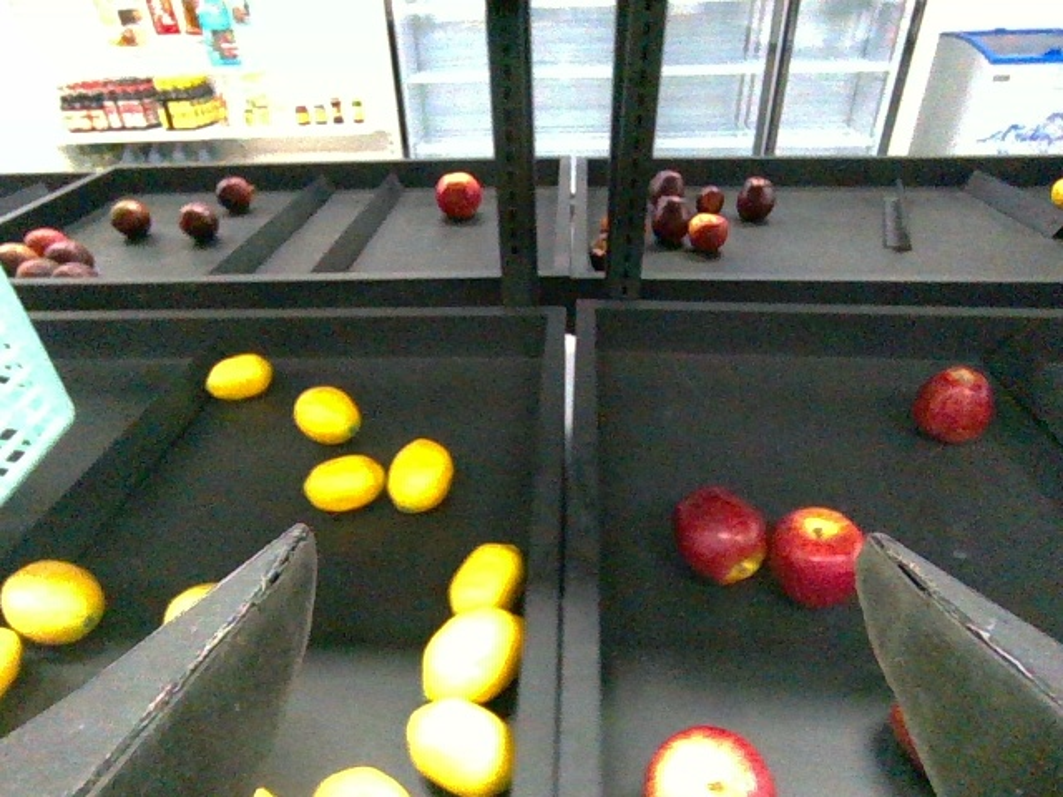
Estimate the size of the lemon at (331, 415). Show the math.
True size ≈ 7.6 cm
Edge pixels: (294, 415), (359, 415)
Size in pixels = 359 − 294 = 65 px
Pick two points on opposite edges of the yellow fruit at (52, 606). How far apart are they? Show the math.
True size ≈ 7.0 cm
Edge pixels: (52, 560), (52, 643)
Size in pixels = 643 − 560 = 83 px
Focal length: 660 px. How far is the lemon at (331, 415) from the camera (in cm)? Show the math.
Depth = focal length × true size ÷ size in pixels = 660 × 7.6 ÷ 65 = 77.2 cm
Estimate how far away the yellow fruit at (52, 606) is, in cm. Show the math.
Depth = focal length × true size ÷ size in pixels = 660 × 7.0 ÷ 83 = 55.7 cm
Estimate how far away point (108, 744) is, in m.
0.060
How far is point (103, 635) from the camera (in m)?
0.577
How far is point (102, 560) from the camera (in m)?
0.634
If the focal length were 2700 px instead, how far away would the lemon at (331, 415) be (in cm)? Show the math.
Depth = focal length × true size ÷ size in pixels = 2700 × 7.6 ÷ 65 = 315.7 cm
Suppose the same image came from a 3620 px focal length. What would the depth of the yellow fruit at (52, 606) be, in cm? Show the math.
Depth = focal length × true size ÷ size in pixels = 3620 × 7.0 ÷ 83 = 305.3 cm
